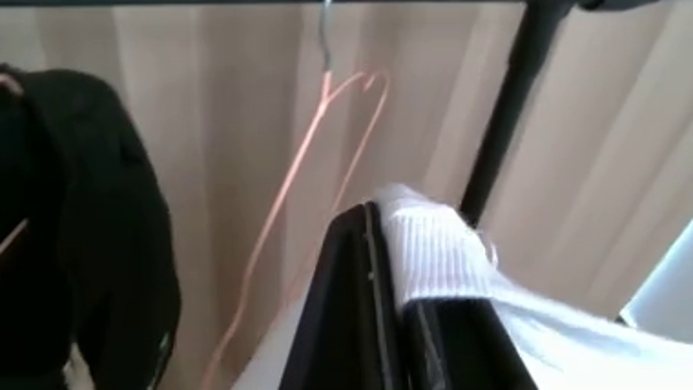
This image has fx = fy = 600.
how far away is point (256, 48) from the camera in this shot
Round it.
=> ~77 centimeters
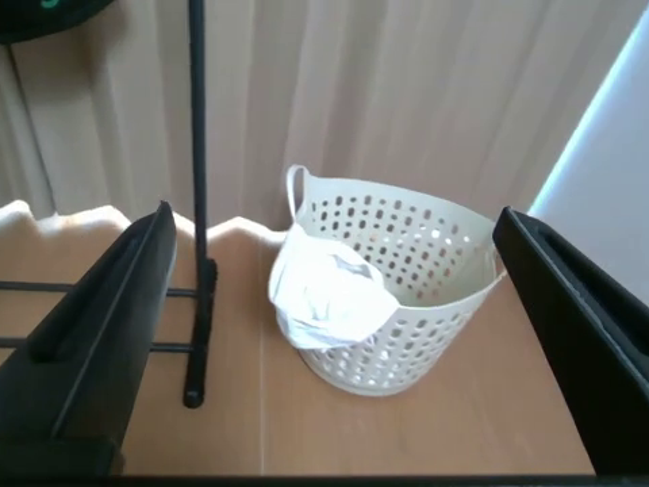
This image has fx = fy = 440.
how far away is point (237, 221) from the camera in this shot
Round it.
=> ~128 centimeters
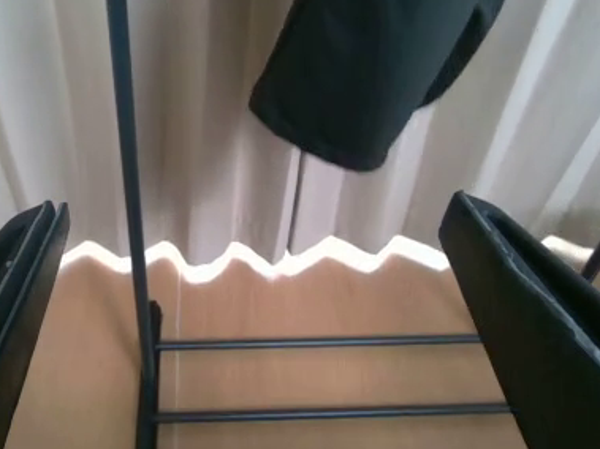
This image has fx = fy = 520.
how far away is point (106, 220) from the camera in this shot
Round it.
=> ~116 centimeters
